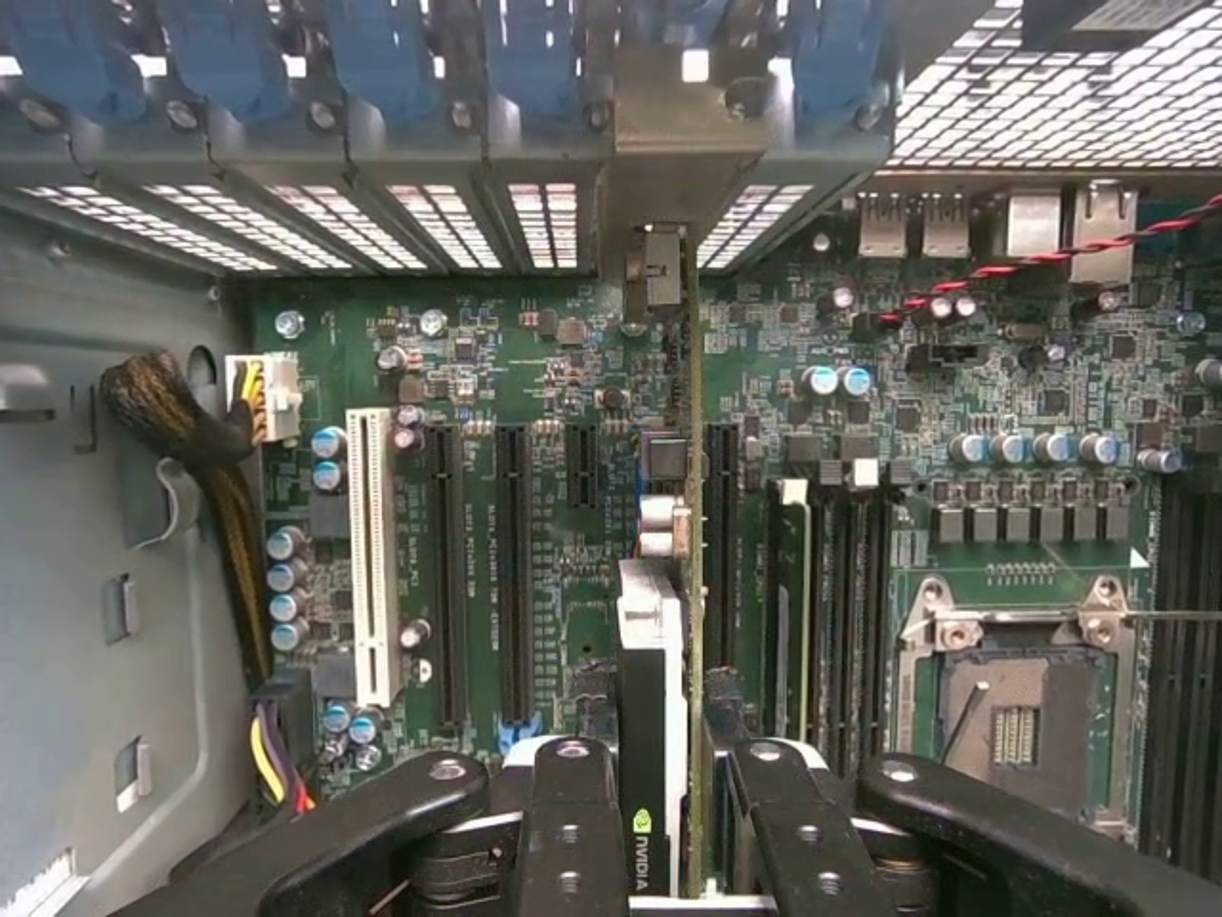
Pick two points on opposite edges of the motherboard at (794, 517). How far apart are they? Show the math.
True size ≈ 27.6 cm
Endpoints: (264, 487), (1158, 538)
Size in the image = √((1158 − 264)² + (538 − 487)²) = 895 px
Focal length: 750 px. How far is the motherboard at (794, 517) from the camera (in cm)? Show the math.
Depth = focal length × true size ÷ size in the image = 750 × 27.6 ÷ 895 = 23.1 cm
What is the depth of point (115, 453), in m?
0.165
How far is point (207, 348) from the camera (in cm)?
20.6
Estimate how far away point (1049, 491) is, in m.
0.230
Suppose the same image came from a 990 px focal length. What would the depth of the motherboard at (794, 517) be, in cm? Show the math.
Depth = focal length × true size ÷ size in the image = 990 × 27.6 ÷ 895 = 30.5 cm
